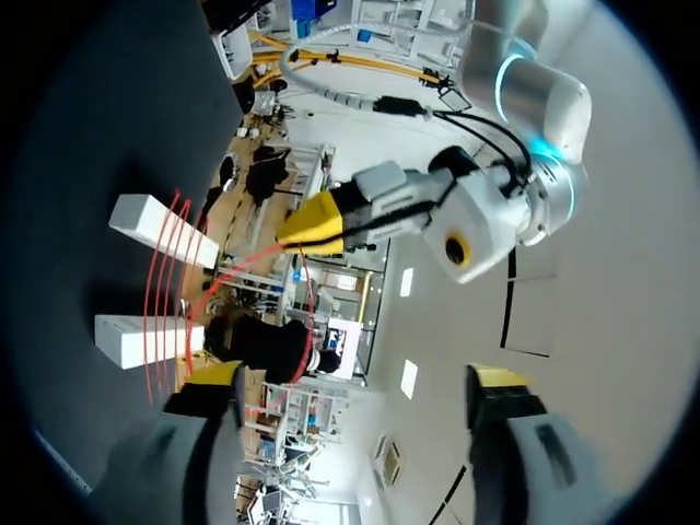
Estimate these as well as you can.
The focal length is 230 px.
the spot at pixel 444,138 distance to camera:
2.5 meters.
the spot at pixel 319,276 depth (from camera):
5.9 meters.
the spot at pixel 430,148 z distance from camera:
2.7 meters.
